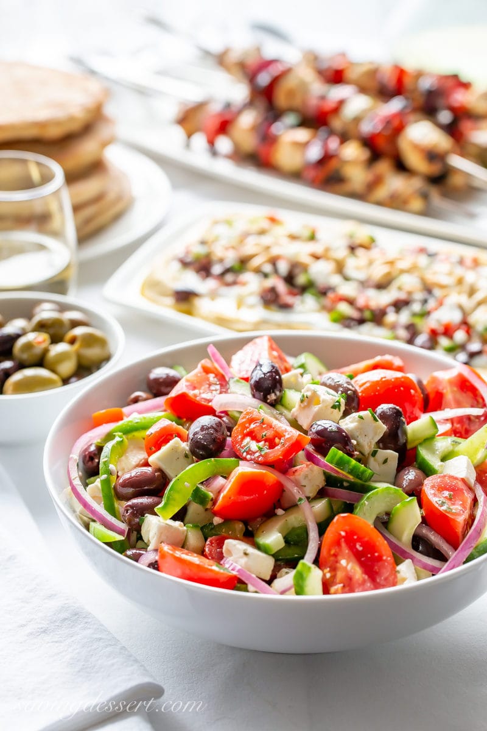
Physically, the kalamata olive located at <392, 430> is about 30 millimetres in length.
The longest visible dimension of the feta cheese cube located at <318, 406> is 27 millimetres.
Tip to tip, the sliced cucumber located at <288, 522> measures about 39 millimetres.
